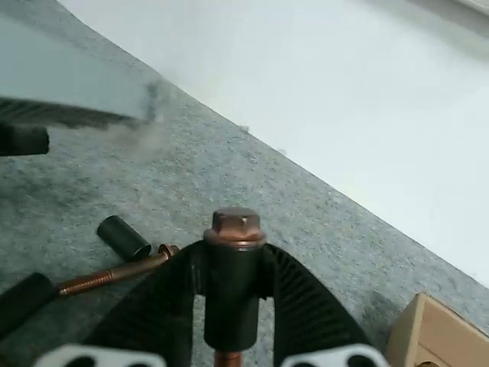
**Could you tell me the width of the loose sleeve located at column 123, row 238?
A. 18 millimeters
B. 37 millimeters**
A

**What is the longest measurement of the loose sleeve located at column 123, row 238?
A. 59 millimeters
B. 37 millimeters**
B

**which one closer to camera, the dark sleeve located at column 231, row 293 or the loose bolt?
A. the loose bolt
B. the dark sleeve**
B

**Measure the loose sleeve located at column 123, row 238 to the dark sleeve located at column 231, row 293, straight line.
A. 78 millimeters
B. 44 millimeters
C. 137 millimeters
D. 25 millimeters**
C

